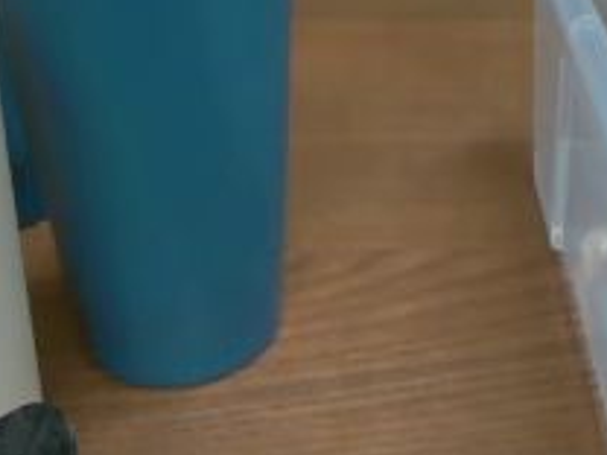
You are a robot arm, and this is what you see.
> Given the blue cup at (153,91) and pixel (199,333), return the one closer to the camera.
Looks like the blue cup at (153,91).
> How far is the blue cup at (153,91) away from pixel (199,333)?
Close to 9.6 cm.
> What's the front-to-back distance from pixel (278,161) to pixel (547,290), relative to the camera?
It's 6.2 cm farther away.
> Is pixel (202,150) in excess of 60 cm from the lens? Write 1 for yes and 0 for no.
0
